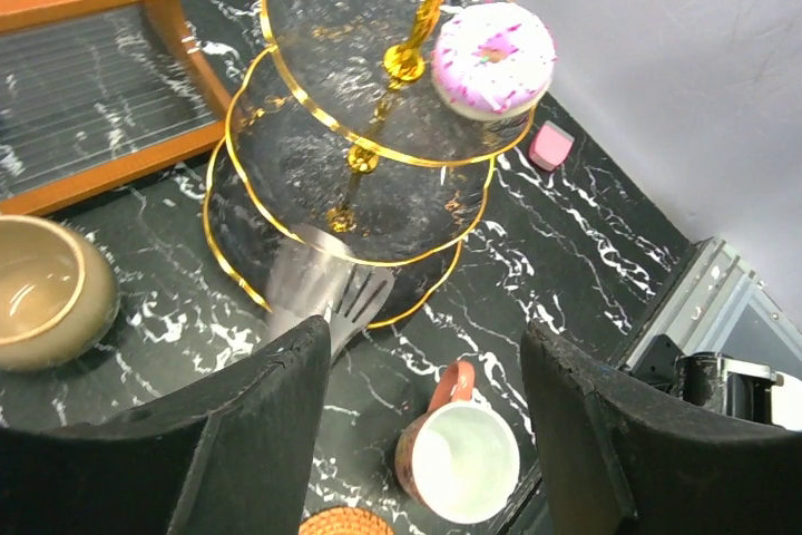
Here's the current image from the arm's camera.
Q1. Measuring how far the pink donut is from the tan mug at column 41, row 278, with the tape's end hooked on the tan mug, which way does the tape run across the photo: right or left?
A1. right

Q2. If this photo were printed on thin paper and viewed from the front, which side would the tan mug be on, right or left?
A2. left

Q3. Suppose a haze effect is added that grows stronger toward the bottom of the picture; which of the pink donut or the tan mug looks hazier?
A3. the tan mug

Q4. Which side of the photo, bottom or top, should a crop start from so that the tan mug disappears before the pink donut?
A4. bottom

